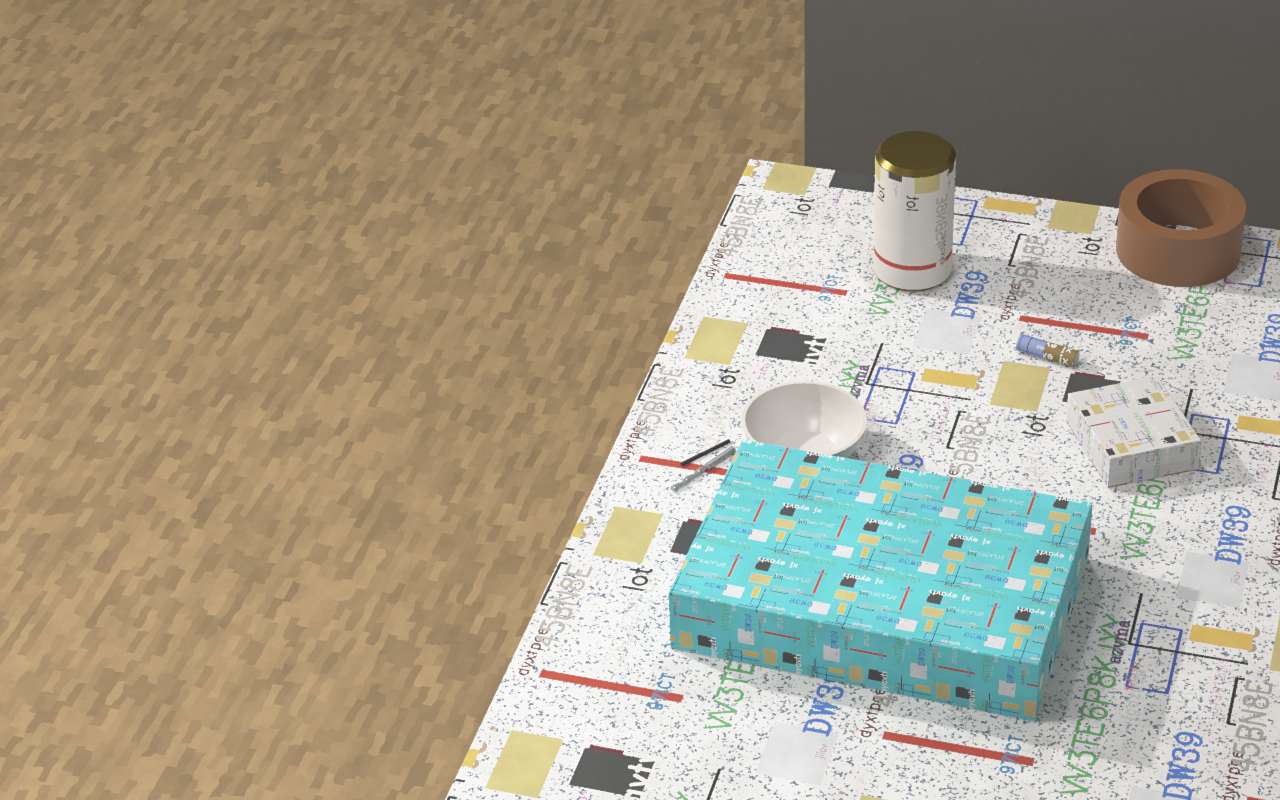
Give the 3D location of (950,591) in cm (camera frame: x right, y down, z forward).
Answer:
(22.1, 13.6, 214.2)

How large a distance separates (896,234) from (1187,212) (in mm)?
272

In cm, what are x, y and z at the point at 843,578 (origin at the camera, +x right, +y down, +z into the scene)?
(14.6, 12.8, 215.6)

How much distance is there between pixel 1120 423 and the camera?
2.327 meters

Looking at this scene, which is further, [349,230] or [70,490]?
[349,230]

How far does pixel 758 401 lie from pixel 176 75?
7.948 ft

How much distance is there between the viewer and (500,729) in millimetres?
2126

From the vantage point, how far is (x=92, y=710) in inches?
137.60

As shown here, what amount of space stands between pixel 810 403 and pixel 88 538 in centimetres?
160.0

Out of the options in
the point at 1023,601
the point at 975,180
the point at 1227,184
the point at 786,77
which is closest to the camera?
the point at 1023,601

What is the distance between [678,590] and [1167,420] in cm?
43.5

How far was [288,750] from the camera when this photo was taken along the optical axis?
343.2 cm

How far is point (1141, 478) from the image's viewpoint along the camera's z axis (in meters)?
2.314

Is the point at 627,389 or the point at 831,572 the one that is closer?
the point at 831,572

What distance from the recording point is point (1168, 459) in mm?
2310

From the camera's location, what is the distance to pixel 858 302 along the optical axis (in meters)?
2.512

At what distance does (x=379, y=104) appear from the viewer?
14.787 ft

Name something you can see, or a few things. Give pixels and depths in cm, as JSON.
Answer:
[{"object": "bowl", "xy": [806, 418], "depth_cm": 237.4}]
